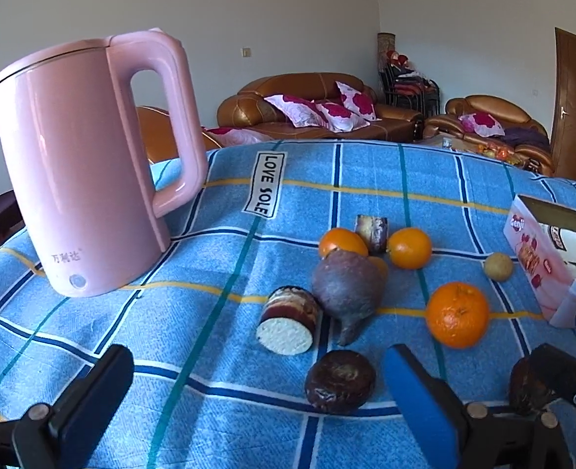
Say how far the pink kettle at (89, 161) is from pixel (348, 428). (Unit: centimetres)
Straight line: 25.0 cm.

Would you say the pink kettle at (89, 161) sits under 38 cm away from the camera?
Yes.

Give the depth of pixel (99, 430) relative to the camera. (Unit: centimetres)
Close to 6.2 cm.

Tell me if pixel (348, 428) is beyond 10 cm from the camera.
Yes.

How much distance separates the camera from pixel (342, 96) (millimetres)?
It's 2811 mm away.

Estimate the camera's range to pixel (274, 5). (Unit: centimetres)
About 232.6 cm.

